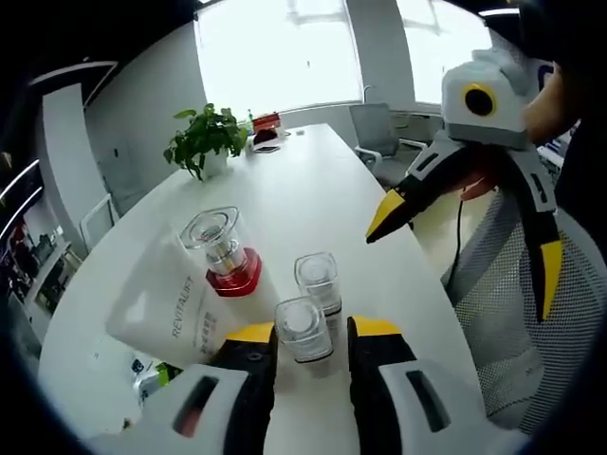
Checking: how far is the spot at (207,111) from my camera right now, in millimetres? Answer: 743 mm
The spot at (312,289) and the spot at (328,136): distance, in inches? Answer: 43.5 in
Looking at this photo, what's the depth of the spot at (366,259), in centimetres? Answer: 29.2 cm
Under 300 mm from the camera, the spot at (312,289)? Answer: yes
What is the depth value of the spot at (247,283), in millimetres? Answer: 123 mm
